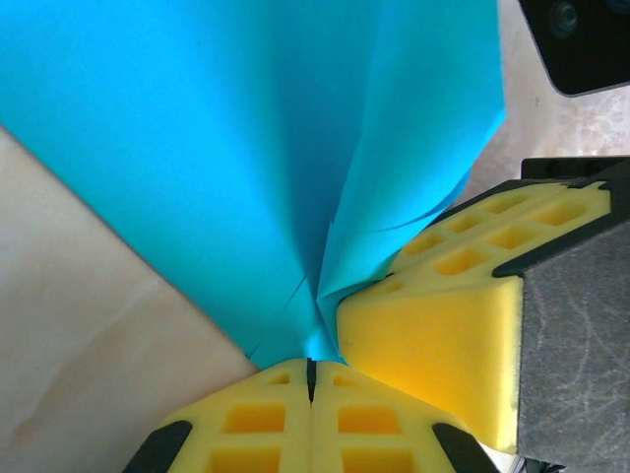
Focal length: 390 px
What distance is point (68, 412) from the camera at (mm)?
61 millimetres
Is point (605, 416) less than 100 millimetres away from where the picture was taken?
Yes
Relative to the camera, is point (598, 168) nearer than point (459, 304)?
No
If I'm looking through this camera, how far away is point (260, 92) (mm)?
74 millimetres
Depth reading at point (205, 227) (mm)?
71 millimetres
